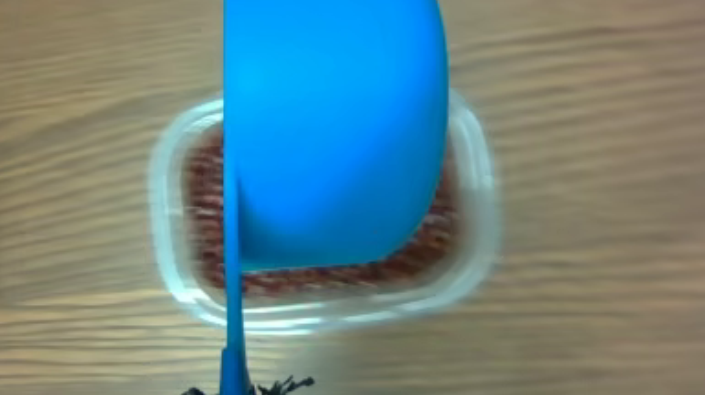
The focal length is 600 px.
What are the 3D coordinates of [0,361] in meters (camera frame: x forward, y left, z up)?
(0.344, 0.223, -0.105)

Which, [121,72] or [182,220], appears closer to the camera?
[182,220]

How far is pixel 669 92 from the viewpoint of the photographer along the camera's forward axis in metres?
0.361

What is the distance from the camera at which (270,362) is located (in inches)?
13.69

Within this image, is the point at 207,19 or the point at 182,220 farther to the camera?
the point at 207,19

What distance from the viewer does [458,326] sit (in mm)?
352

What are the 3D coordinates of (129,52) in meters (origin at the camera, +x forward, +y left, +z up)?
(0.356, 0.140, 0.091)

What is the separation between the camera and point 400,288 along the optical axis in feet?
1.026

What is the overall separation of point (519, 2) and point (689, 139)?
120 millimetres

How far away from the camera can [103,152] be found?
1.156 feet

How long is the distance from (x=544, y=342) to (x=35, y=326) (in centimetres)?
30.5

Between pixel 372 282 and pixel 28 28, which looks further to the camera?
pixel 28 28

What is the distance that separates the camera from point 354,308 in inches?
12.54

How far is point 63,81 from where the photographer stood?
35.4 centimetres

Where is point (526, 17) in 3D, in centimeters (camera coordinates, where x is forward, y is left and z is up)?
(36.1, -9.7, 10.3)

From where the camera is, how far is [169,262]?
0.278 metres

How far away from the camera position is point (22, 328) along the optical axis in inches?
13.60

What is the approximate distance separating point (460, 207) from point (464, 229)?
1.1 cm

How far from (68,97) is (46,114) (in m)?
0.018

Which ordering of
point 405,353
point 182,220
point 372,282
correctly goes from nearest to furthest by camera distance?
point 182,220, point 372,282, point 405,353

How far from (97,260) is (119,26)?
5.82 inches

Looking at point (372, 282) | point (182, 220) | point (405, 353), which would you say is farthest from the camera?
point (405, 353)

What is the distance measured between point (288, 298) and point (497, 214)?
0.130 metres
